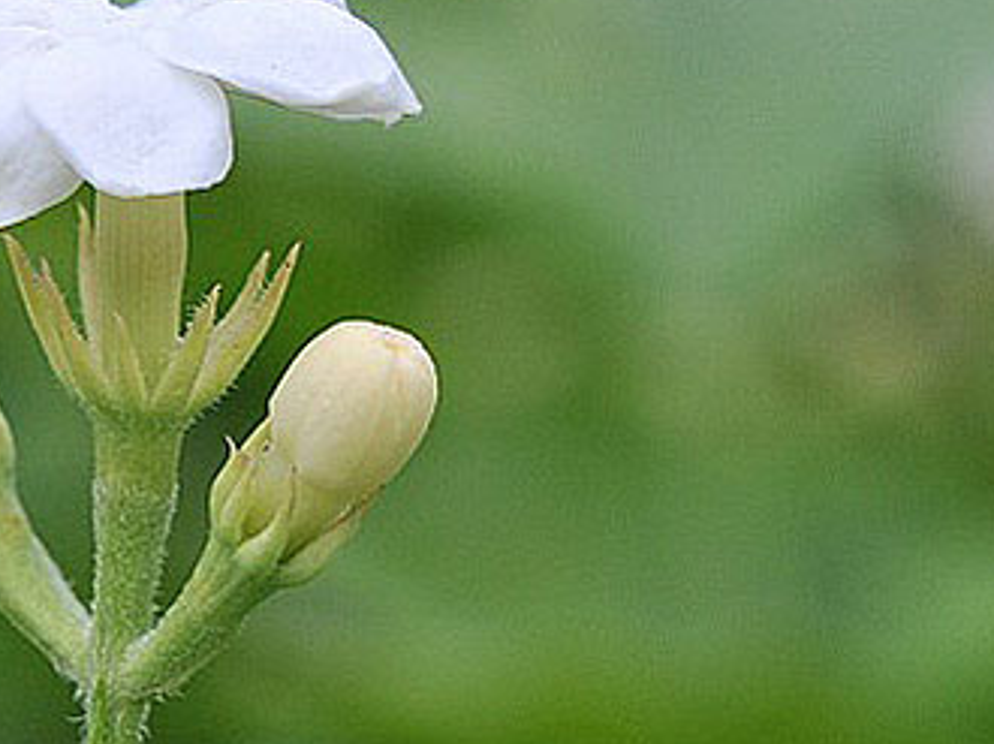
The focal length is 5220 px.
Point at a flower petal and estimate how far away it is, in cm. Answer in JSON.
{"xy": [287, 49], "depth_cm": 22.5}
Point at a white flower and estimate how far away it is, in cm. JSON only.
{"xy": [109, 85], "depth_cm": 22.4}
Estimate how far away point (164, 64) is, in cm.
22.5
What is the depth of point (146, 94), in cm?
22.4
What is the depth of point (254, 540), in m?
0.24
